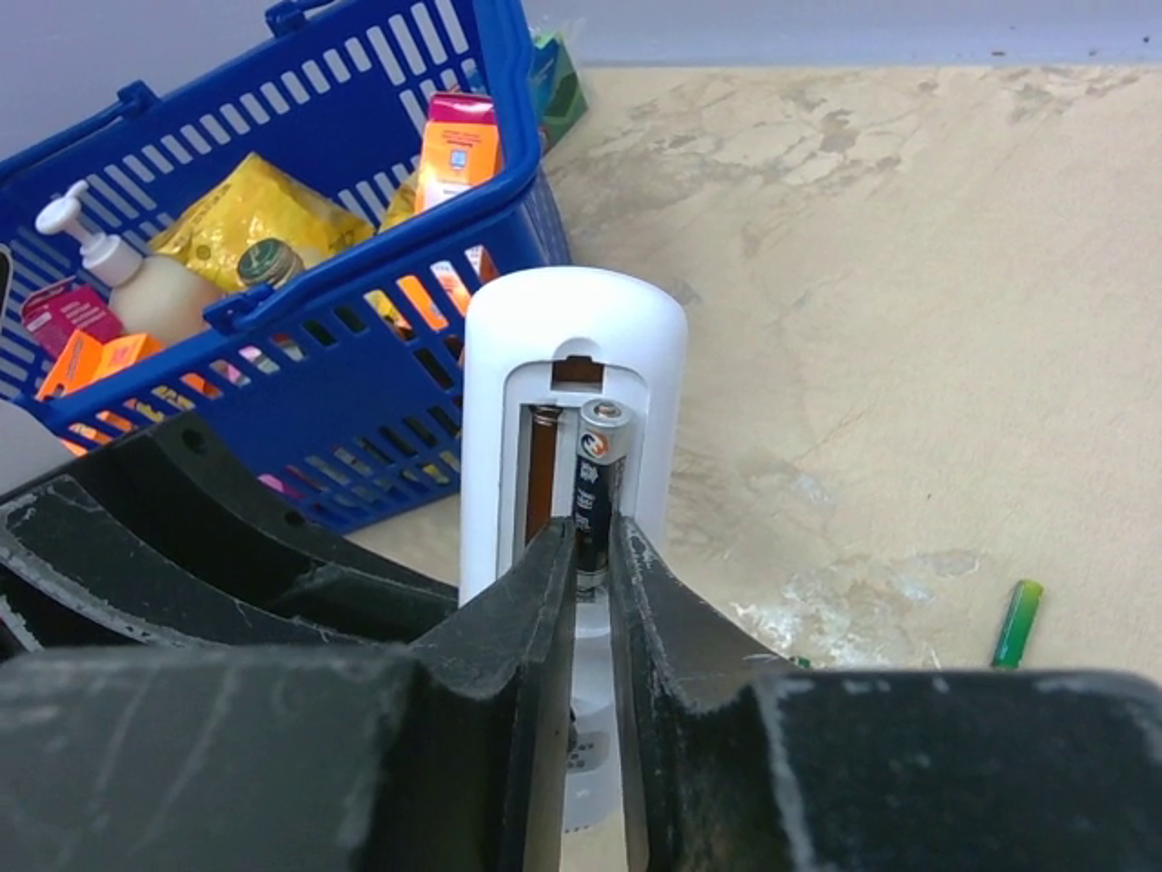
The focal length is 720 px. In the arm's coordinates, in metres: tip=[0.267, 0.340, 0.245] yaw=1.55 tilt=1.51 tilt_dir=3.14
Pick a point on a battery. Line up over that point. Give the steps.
Battery: at (603, 418)
Going straight down, the gripper lands at: (588, 532)
Gap right in the image ≈ 0.012 m
Gap up in the image ≈ 0.012 m
Image right, in the arm's axes = (cos(yaw), sin(yaw)) = (cos(1.55), sin(1.55)) = (0.021, 1.000)
Image up, in the arm's axes = (-sin(yaw), cos(yaw)) = (-1.000, 0.021)
Move = gap right · image right + gap up · image up = 0.012 · (0.021, 1.000) + 0.012 · (-1.000, 0.021) = (-0.012, 0.012) m
Goal = tip + move = (0.267, 0.340) + (-0.012, 0.012) = (0.255, 0.352) m
Length of the move = √((-0.012)² + 0.012²) = 0.017 m
Lined up to begin with (within 0.02 m)? 0.017 < 0.02, so yes
